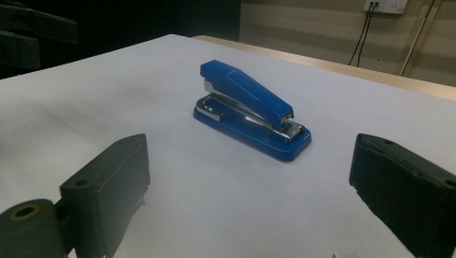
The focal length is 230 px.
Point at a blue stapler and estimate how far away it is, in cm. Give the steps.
Position in the image: (241, 110)
Edges: (205, 88), (309, 140)
Size in the image = sqrt((309 - 205)^2 + (140 - 88)^2) = 116 px
Actual size: about 12.9 cm
Distance = focal length * actual size / size in the image = 230 * 12.9 / 116 = 25.6 cm
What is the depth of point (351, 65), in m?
1.331
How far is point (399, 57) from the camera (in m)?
1.197
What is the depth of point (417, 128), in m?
0.245
